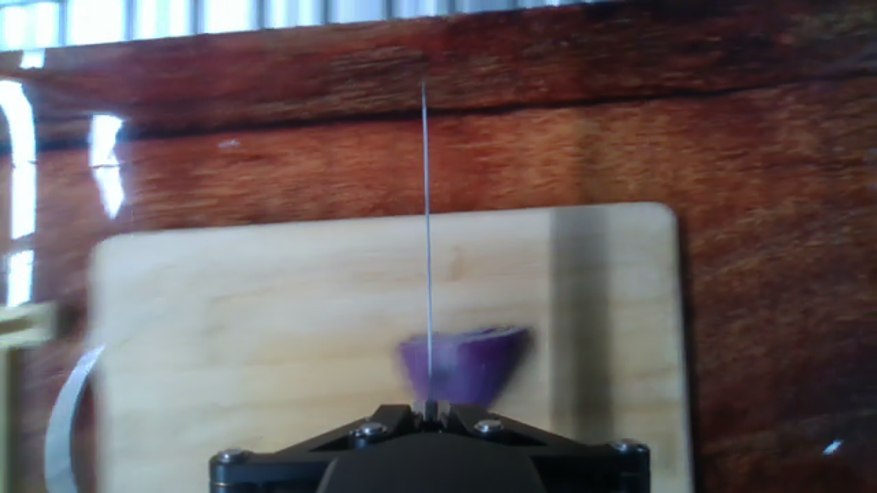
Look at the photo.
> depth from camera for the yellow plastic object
Roughly 34.8 centimetres from the viewpoint.
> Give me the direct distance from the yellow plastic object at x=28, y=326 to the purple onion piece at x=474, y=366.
~25.1 centimetres
